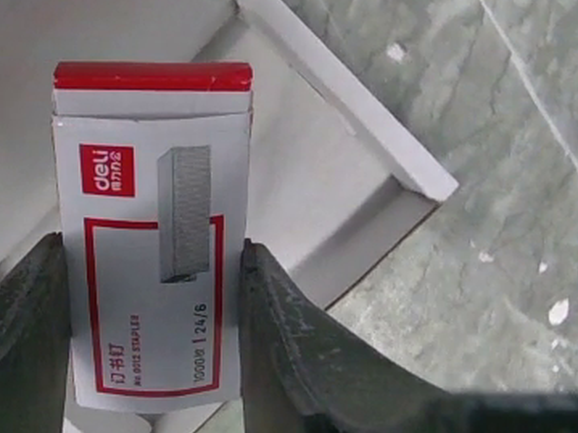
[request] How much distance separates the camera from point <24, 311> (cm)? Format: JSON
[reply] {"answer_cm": 9.6}
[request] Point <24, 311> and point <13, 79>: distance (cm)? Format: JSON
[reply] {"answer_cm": 6.0}
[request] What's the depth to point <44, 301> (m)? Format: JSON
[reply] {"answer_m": 0.102}
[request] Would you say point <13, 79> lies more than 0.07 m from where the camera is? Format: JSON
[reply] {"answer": true}
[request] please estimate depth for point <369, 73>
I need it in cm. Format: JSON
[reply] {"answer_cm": 21.2}
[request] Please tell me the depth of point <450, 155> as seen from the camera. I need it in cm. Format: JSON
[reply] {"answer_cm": 21.8}
